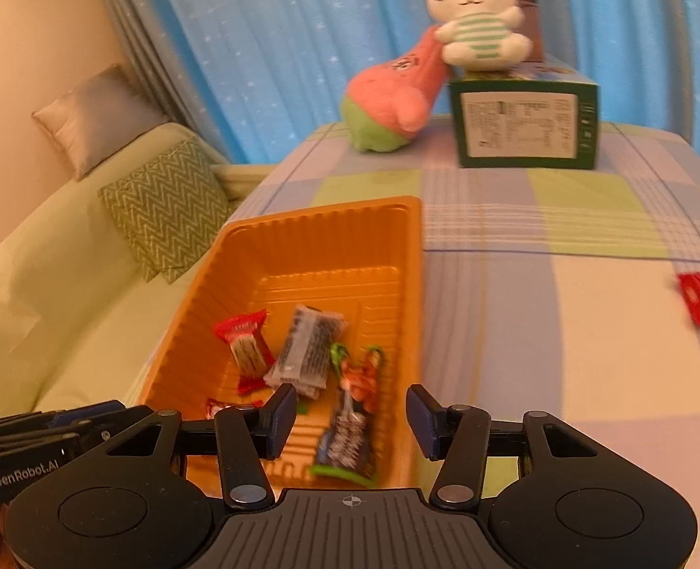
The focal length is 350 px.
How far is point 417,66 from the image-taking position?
1.580ft

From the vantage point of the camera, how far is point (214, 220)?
115.3 cm

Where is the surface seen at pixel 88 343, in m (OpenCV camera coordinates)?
(-0.912, 0.189, 0.977)

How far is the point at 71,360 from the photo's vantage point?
947 millimetres

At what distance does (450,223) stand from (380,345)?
0.17m

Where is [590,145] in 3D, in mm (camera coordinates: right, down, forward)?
(319, -192, 367)

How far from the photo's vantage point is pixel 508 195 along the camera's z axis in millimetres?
390

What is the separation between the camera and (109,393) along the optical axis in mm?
785

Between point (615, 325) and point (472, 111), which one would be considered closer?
point (615, 325)

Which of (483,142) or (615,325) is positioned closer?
(615,325)

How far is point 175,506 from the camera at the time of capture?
0.155 feet

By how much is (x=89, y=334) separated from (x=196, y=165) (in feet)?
2.33

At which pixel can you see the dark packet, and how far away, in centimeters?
[350, 433], 22.4 centimeters

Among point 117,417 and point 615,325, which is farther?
point 615,325

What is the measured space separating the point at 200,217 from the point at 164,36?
2.456 feet

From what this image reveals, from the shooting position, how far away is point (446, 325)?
0.29m

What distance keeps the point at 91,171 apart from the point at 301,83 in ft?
2.60

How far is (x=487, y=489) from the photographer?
0.18 meters
